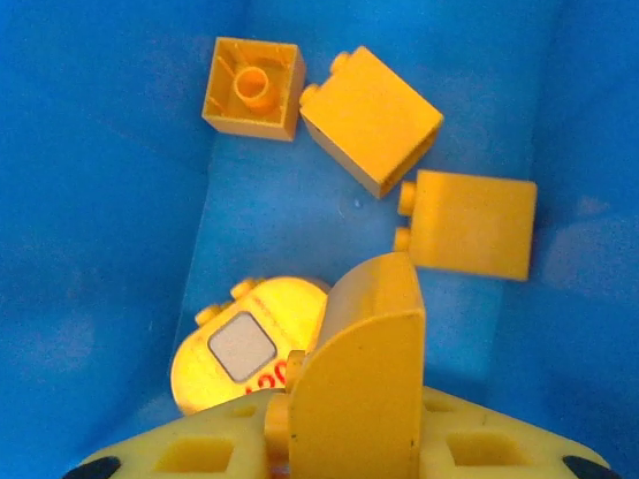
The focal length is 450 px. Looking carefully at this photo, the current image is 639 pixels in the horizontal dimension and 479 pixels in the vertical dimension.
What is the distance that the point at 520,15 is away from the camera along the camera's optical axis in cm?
17.7

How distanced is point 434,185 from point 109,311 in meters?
0.111

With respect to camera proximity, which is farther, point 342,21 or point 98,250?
point 342,21

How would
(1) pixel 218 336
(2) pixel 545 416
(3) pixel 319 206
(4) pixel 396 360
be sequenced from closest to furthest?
(4) pixel 396 360 → (2) pixel 545 416 → (1) pixel 218 336 → (3) pixel 319 206

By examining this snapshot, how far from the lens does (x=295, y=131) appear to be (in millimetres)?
186

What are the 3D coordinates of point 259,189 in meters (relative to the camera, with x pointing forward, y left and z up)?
(0.187, 0.025, 0.021)

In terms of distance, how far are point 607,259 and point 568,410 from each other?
38 millimetres

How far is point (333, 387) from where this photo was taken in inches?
2.42

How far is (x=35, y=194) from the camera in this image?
0.104 metres

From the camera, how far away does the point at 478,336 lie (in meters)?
0.172

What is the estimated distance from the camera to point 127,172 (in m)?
0.136

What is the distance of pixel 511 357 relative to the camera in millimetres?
150

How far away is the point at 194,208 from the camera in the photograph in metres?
0.182

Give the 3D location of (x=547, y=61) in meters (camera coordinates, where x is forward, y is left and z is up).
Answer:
(0.174, -0.091, 0.071)

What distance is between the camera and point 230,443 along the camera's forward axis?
2.76 inches

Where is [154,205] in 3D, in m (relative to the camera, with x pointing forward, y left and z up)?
(0.155, 0.056, 0.012)

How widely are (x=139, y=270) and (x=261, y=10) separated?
12.0 cm

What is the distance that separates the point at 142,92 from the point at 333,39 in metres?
0.087

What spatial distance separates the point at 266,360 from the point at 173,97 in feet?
0.307

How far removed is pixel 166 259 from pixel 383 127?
0.093 metres

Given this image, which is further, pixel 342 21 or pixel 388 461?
pixel 342 21

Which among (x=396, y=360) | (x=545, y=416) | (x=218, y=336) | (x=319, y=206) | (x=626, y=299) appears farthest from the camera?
(x=319, y=206)
